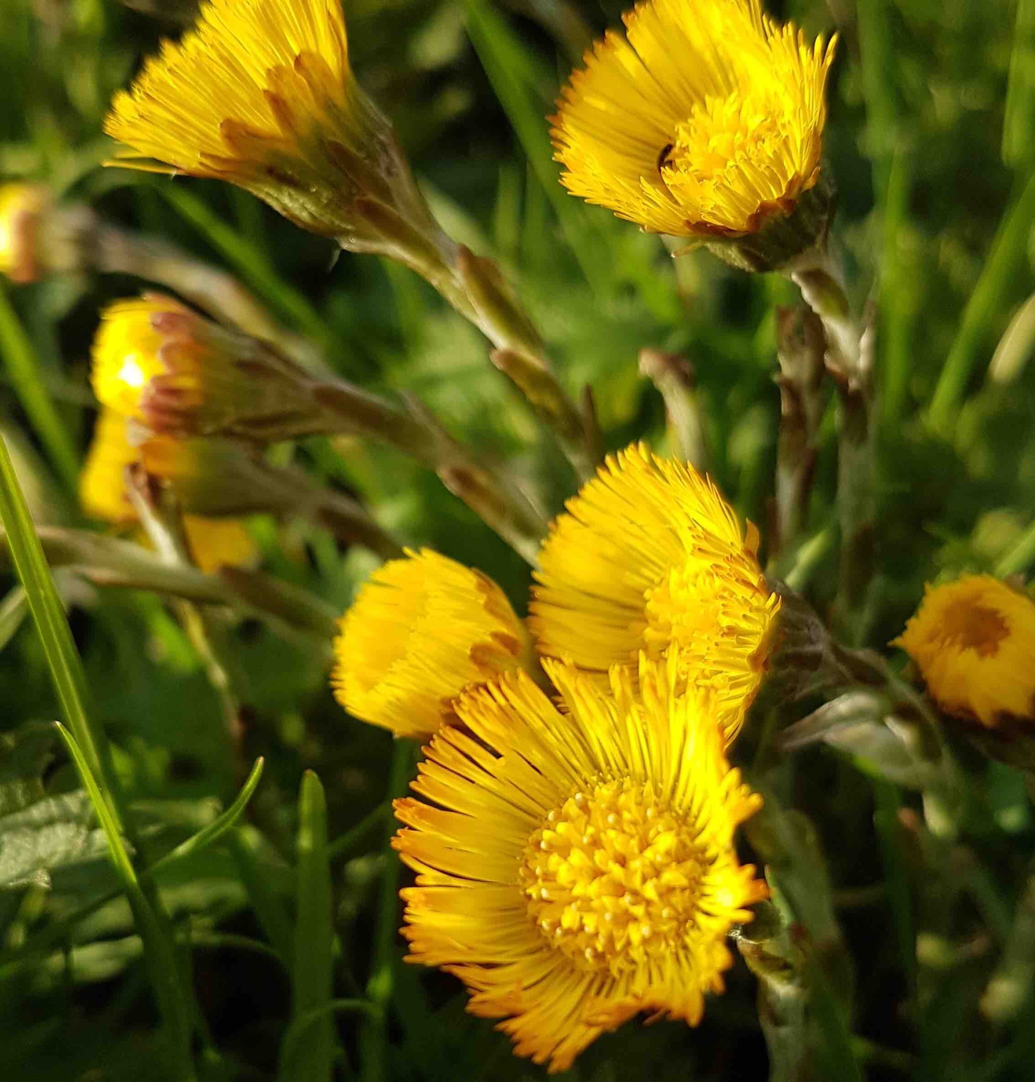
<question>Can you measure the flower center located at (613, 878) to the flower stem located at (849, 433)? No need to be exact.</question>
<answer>around 4 centimetres</answer>
